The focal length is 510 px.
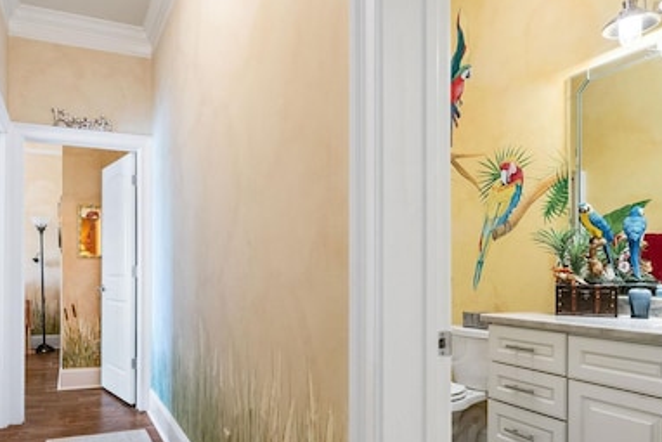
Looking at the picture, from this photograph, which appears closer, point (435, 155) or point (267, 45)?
point (435, 155)

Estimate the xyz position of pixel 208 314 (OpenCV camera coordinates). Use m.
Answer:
(-0.58, 0.44, 2.32)

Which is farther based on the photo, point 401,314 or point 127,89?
point 127,89

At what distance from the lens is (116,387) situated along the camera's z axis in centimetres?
398

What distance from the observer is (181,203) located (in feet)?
9.56

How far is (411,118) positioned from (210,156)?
142 cm

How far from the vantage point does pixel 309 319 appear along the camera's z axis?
140cm

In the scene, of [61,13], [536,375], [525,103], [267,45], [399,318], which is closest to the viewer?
[399,318]

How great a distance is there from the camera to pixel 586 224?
258 cm

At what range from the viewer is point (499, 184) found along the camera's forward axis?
303 centimetres

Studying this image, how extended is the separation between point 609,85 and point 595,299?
40.2 inches

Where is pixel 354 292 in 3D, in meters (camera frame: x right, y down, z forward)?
(0.05, 0.16, 1.16)

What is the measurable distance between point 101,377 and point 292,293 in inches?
146

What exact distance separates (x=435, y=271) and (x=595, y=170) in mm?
1840

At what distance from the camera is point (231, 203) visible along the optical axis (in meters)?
2.06

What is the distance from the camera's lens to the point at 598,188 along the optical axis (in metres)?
2.63

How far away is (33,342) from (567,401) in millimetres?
6783

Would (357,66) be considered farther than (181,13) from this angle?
No

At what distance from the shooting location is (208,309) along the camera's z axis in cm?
232

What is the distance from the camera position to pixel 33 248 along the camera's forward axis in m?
6.87

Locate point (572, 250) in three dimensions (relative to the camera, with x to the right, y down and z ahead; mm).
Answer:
(1068, 145, 2447)

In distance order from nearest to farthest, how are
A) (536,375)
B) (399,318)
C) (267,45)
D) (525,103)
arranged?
(399,318) < (267,45) < (536,375) < (525,103)

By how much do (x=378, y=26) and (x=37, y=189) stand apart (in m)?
7.01
